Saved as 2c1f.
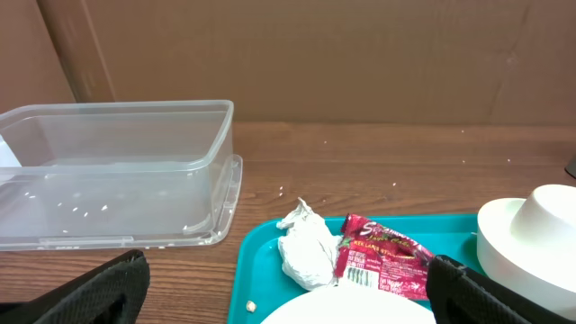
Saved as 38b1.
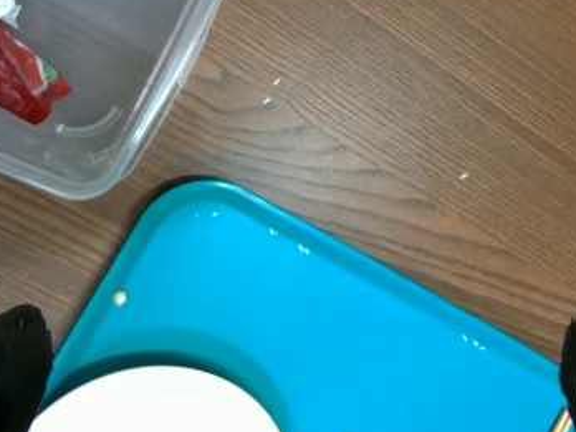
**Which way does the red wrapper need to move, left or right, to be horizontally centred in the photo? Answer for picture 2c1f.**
left

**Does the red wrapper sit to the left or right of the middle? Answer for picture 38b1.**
left

